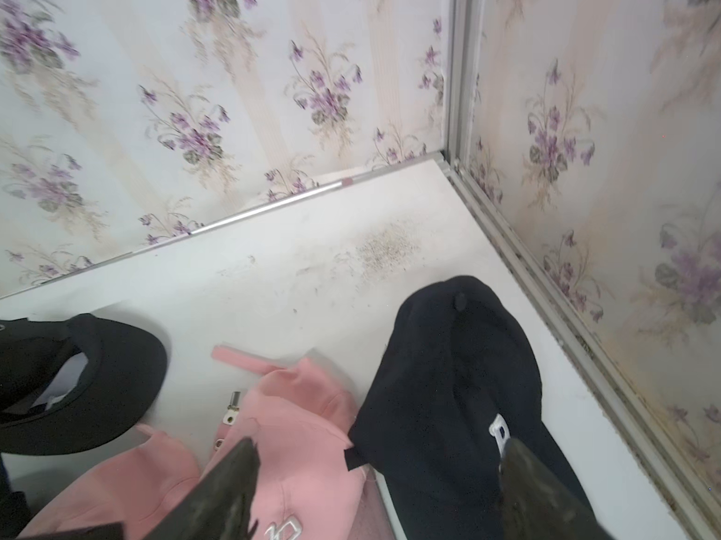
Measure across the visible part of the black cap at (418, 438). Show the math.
Physical size ≈ 18.4 cm
Edge pixels: (348, 464), (541, 393)
Size in the image = √((541 − 348)² + (464 − 393)²) = 206 px
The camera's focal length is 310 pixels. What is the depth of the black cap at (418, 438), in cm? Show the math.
Distance = focal length × physical size ÷ size in the image = 310 × 18.4 ÷ 206 = 27.7 cm
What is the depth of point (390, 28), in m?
0.464
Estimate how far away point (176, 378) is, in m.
0.410
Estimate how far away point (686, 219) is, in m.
0.270
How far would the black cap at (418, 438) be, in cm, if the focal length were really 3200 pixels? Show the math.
Distance = focal length × physical size ÷ size in the image = 3200 × 18.4 ÷ 206 = 285.8 cm
